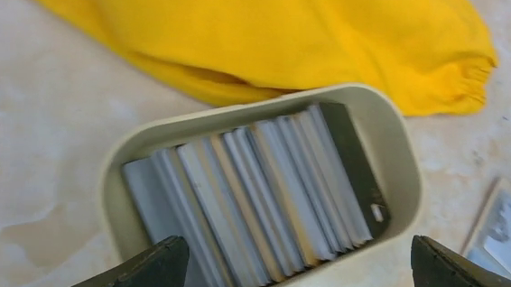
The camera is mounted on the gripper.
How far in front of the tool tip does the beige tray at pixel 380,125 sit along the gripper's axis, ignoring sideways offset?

Still 5.1 in.

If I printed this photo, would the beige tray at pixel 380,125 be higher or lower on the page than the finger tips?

In the photo, the beige tray at pixel 380,125 appears higher than the finger tips.

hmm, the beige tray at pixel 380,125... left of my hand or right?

The beige tray at pixel 380,125? right.

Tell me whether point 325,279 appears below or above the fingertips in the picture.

In the picture, point 325,279 is below the fingertips.

